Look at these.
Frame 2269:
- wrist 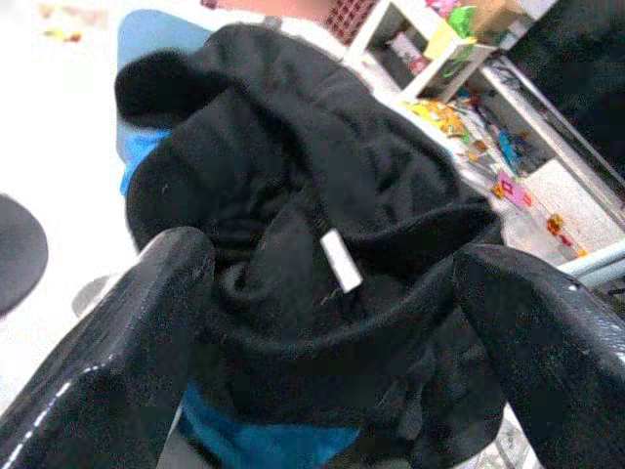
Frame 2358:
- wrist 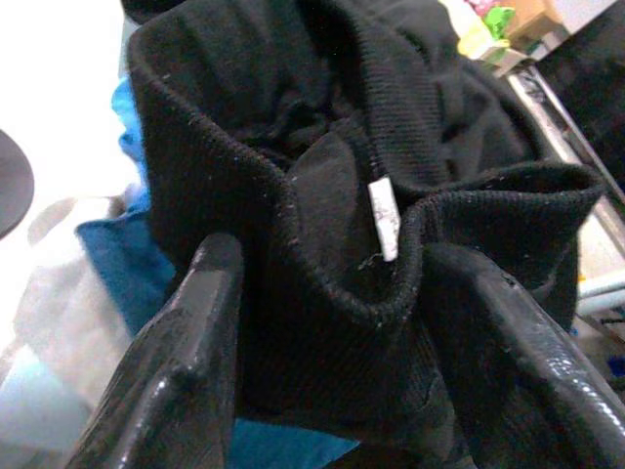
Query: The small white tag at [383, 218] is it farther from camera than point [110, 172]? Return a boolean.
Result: False
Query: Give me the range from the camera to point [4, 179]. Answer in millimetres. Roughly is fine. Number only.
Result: 710
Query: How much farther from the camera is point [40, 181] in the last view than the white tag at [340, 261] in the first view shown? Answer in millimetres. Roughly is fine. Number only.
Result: 569
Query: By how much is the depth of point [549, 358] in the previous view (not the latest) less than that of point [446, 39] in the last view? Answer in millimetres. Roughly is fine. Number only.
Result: 98
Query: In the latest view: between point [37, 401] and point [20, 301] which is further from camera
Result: point [37, 401]
